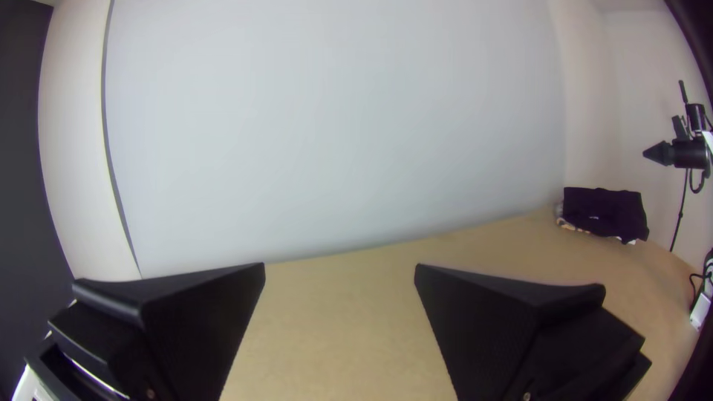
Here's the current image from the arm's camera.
The range offset of the surface at column 197, row 147 beyond the surface at column 353, row 361 is 33.6 cm.
Along the camera's viewing axis, the surface at column 181, row 390 is 4.6 cm out.
Measured from the camera, the surface at column 221, row 193 is 68.8 cm away.
Along the camera's viewing axis, the surface at column 342, row 301 is 41.8 cm out.
The surface at column 303, row 157 sits 68.4 cm from the camera.
Along the camera's viewing axis, the surface at column 280, row 90 is 60.3 cm out.
The surface at column 353, row 361 and the surface at column 303, row 157 are 52.7 cm apart.
